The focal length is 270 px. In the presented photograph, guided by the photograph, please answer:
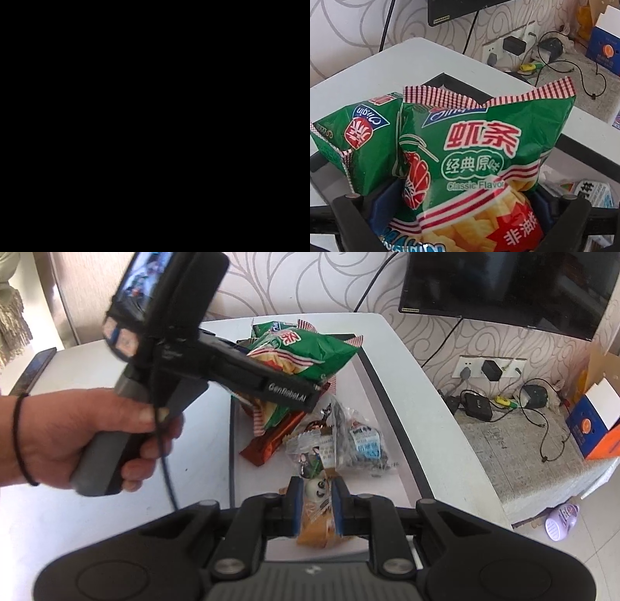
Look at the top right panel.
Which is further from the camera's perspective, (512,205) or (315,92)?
(315,92)

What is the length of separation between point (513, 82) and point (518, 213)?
0.272 meters

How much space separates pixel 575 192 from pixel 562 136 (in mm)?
55

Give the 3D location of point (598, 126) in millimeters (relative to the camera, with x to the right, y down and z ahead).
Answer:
(161, 1, 305)

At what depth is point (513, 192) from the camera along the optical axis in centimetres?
11.1

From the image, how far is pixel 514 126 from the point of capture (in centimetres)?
12.3

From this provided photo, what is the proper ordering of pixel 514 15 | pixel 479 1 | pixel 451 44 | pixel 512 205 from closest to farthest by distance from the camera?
pixel 512 205 < pixel 479 1 < pixel 451 44 < pixel 514 15

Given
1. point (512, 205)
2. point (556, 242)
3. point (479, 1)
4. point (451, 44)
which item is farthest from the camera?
point (451, 44)

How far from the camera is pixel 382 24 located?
499mm

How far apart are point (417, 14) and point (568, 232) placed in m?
0.571

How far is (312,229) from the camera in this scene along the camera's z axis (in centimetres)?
8.2

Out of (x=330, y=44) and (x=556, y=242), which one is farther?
(x=330, y=44)

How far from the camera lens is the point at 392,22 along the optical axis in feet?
1.689

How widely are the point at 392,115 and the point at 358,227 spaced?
0.340 ft

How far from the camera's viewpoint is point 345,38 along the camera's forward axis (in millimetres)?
450

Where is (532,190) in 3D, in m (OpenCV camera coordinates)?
(0.030, 0.029, 0.119)

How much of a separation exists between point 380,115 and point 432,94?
3.7cm

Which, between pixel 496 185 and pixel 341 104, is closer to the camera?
pixel 496 185

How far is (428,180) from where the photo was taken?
11.5 cm

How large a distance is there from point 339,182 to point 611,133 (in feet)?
0.981

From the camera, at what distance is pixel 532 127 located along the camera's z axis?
4.96 inches

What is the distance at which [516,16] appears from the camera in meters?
0.896

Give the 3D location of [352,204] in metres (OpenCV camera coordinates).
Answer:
(-0.042, 0.029, 0.093)
